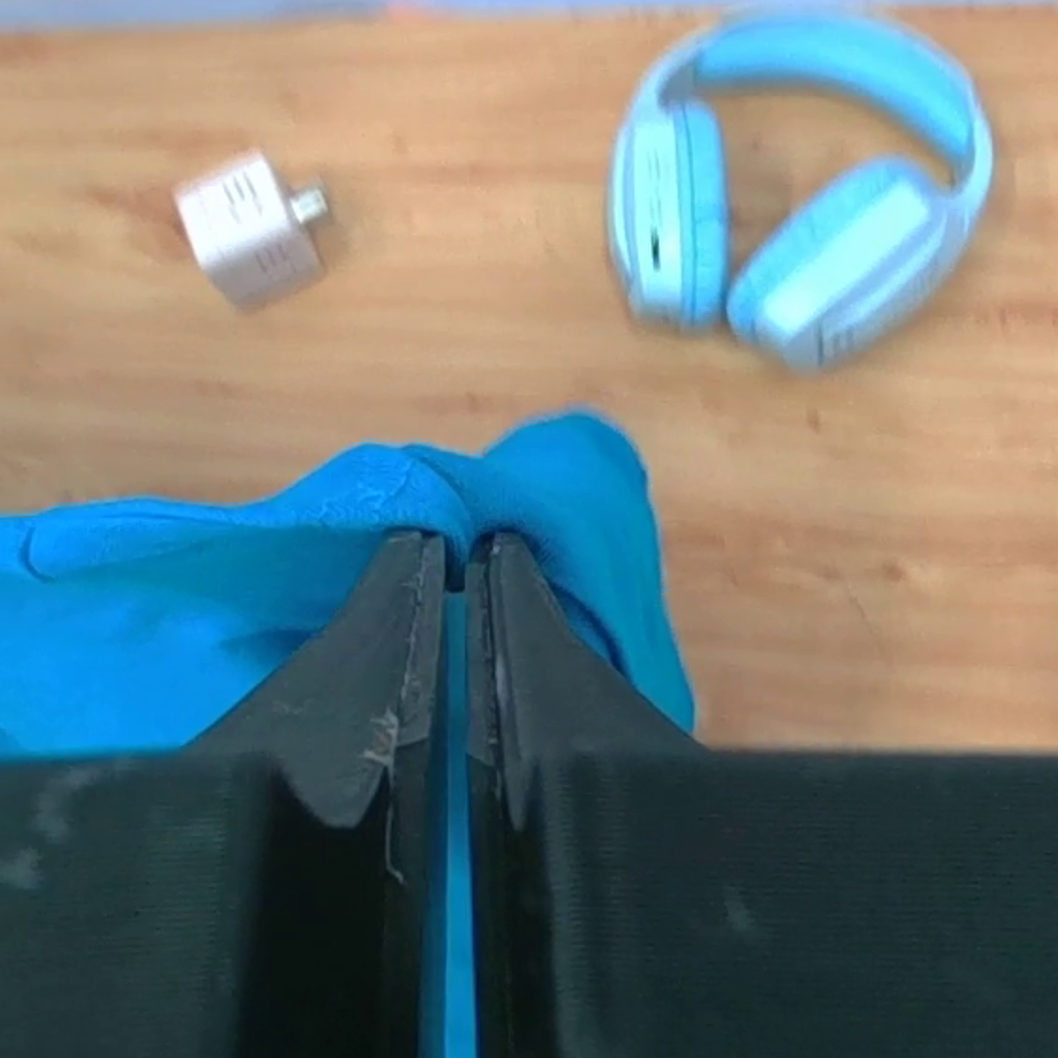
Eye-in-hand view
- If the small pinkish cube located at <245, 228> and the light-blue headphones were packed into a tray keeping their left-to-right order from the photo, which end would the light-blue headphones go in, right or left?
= right
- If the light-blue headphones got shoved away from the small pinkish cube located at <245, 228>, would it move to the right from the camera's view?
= yes
